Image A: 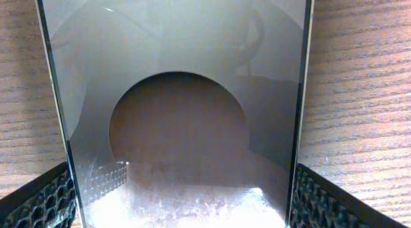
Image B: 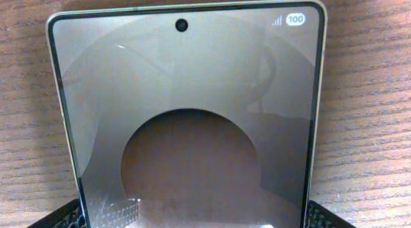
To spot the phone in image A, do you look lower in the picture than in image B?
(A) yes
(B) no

(B)

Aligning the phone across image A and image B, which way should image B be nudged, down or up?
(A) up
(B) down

(A)

